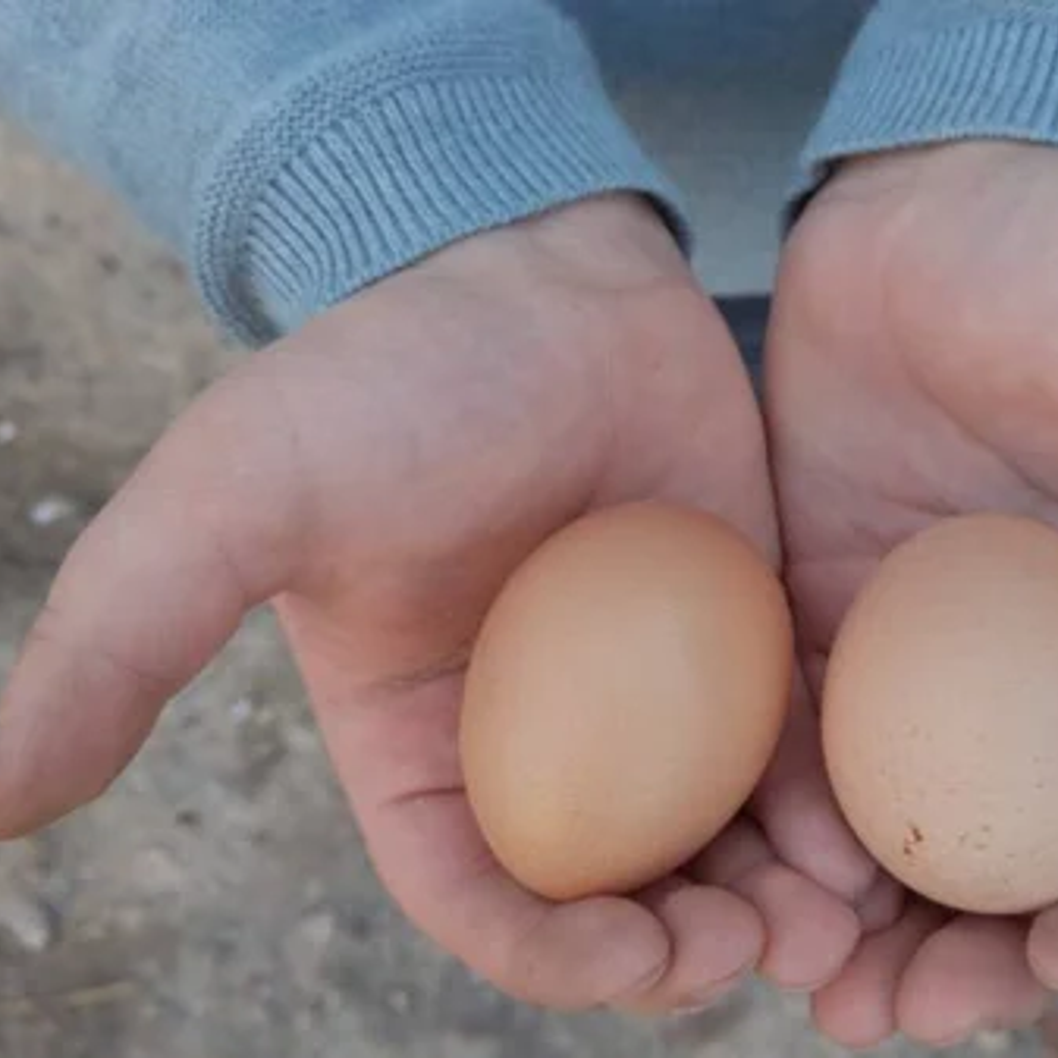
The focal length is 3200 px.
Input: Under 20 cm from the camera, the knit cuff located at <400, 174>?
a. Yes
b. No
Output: b. No
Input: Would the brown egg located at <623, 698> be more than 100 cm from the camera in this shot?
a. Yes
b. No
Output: b. No
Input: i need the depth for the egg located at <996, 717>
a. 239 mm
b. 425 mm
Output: b. 425 mm
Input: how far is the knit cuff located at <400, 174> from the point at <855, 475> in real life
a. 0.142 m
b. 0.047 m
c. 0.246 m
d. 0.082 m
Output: d. 0.082 m
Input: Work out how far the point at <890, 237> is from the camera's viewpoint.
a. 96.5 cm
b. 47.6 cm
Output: b. 47.6 cm
